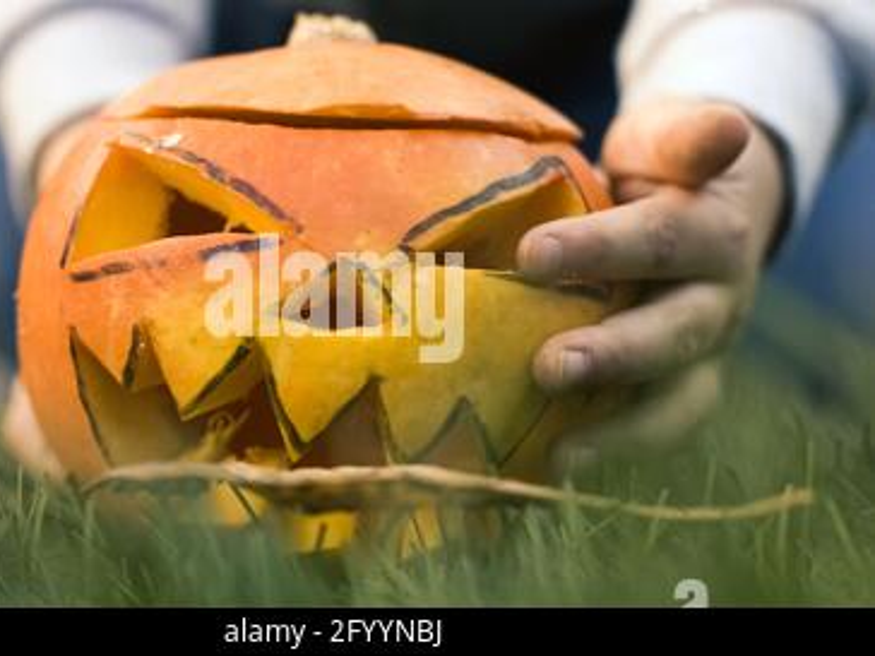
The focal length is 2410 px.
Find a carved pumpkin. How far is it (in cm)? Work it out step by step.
Pixel: (328, 203)
Endpoints: (20, 323), (606, 203)
Size in pixels = √((606 − 20)² + (323 − 203)²) = 598 px
Real size ≈ 18.8 cm
Depth = focal length × real size / size in pixels = 2410 × 18.8 / 598 = 75.8 cm
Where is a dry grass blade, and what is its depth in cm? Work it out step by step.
Pixel: (402, 486)
Endpoints: (99, 479), (806, 501)
Size in pixels = √((806 − 99)² + (501 − 479)²) = 707 px
Real size ≈ 21.3 cm
Depth = focal length × real size / size in pixels = 2410 × 21.3 / 707 = 72.6 cm
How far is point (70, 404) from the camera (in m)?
0.783
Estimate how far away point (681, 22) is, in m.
0.977
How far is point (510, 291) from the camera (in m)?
0.742
